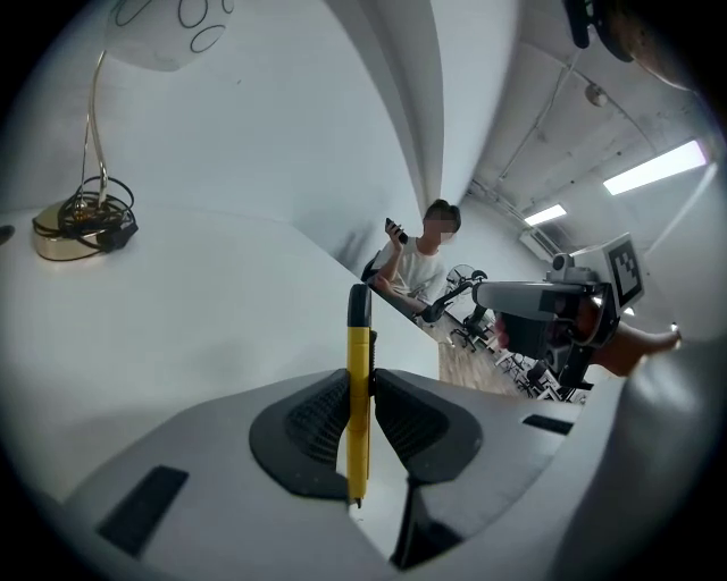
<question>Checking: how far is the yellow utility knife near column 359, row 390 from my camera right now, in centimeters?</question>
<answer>9.7</answer>
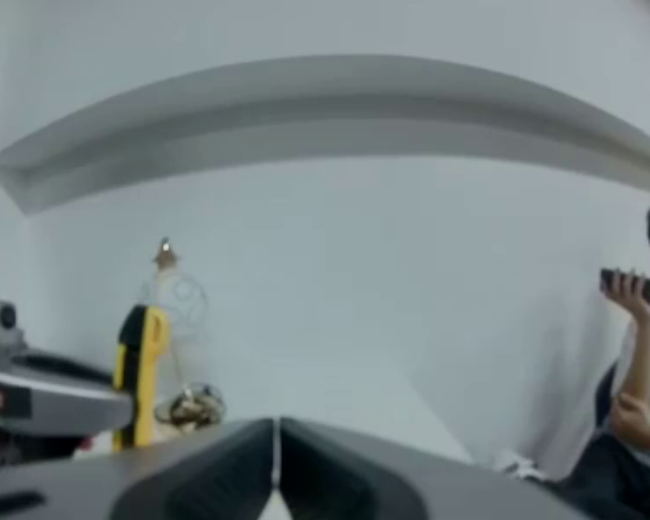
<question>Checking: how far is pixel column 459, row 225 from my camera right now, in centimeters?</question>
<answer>67.8</answer>
